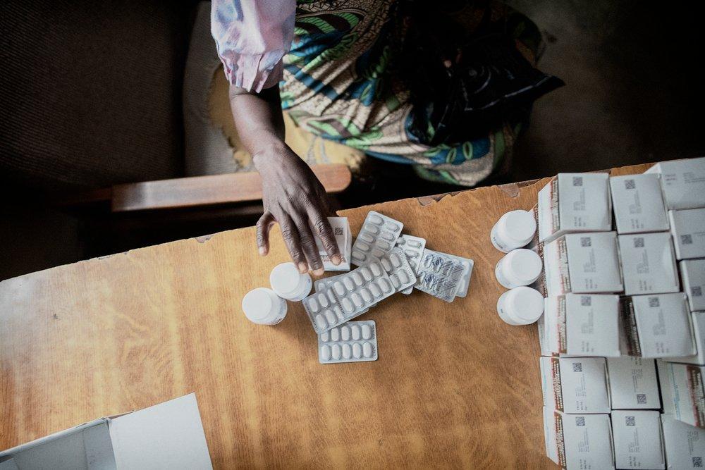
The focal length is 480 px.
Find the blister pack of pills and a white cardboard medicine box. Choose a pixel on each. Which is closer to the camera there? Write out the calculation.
Blister pack of pills: at (348, 297), depth ≈ 57.4 cm
White cardboard medicine box: at (582, 264), depth ≈ 48.2 cm
Compare the depths: 48.2 < 57.4
Answer: white cardboard medicine box
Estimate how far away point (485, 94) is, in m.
0.708
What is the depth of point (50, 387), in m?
0.587
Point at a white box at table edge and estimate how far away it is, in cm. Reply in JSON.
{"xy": [567, 213], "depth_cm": 49.4}
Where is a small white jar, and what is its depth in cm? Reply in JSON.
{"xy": [520, 306], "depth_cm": 54.1}
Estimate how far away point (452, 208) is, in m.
0.606
